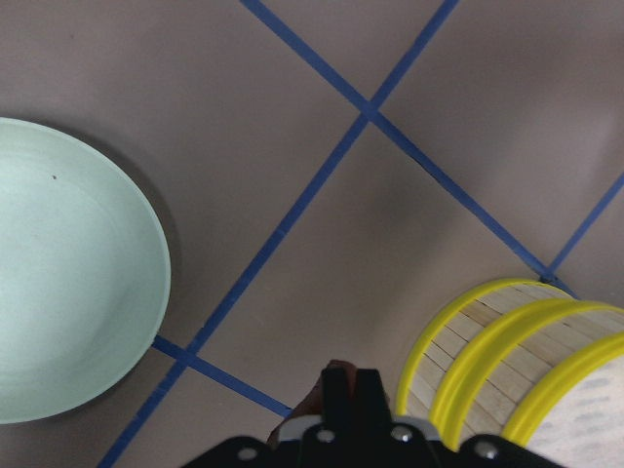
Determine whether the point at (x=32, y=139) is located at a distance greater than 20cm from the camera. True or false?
True.
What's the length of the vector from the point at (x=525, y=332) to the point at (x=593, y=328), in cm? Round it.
5cm.
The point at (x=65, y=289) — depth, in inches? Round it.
12in.
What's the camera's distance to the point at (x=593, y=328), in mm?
324mm.
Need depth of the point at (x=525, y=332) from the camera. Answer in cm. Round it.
34cm.
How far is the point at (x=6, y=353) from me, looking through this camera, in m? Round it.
0.31m.
